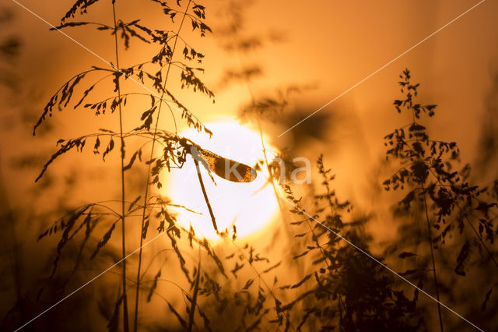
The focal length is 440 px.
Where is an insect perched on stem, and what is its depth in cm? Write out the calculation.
Location: (216, 168)
Edges: (180, 139), (250, 181)
Size in the image = √((250 − 180)² + (181 − 139)²) = 82 px
Real size ≈ 3.4 cm
Distance = focal length × real size / size in the image = 440 × 3.4 / 82 = 18.2 cm
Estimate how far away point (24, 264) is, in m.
0.177
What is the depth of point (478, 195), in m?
0.208
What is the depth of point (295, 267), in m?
0.191
